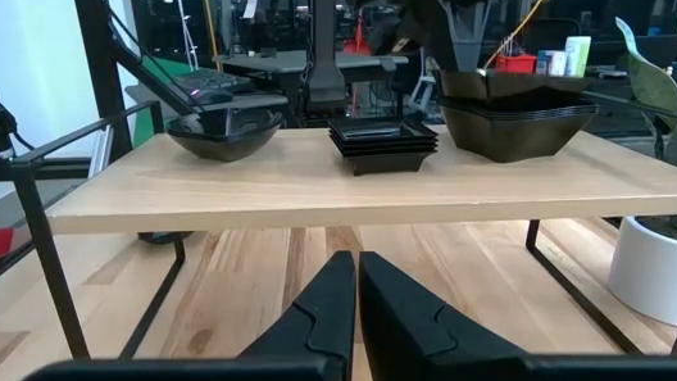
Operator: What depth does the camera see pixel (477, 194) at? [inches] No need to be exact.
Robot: about 10 in
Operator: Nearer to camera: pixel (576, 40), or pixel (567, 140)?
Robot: pixel (567, 140)
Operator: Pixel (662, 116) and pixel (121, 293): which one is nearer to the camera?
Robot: pixel (662, 116)
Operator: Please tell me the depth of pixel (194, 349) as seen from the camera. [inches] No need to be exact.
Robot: about 14 in
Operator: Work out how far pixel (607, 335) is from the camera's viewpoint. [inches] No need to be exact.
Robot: about 14 in
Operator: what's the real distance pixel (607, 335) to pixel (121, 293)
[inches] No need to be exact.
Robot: about 18 in
